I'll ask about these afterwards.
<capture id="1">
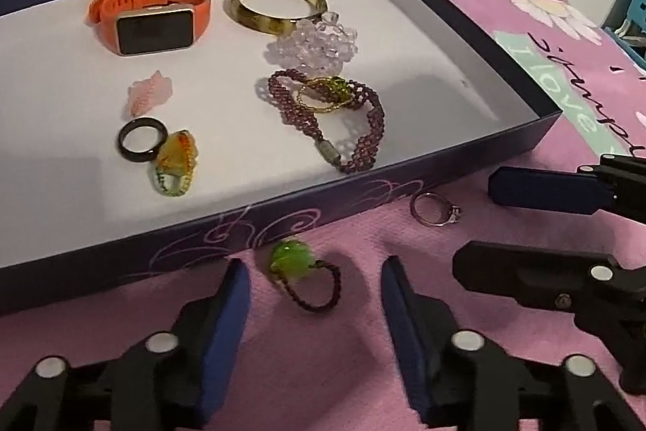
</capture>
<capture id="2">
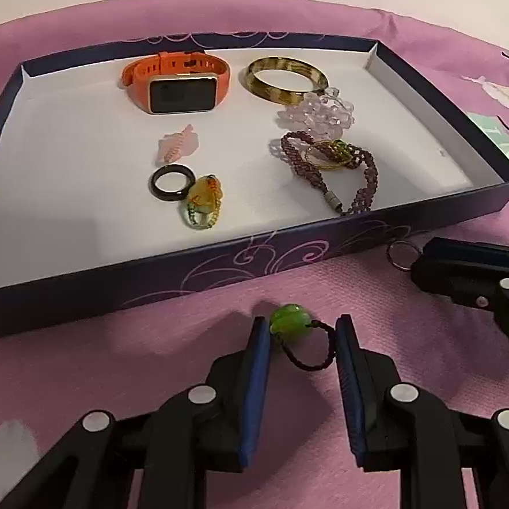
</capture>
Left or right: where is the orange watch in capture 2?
Left

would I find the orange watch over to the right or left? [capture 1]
Left

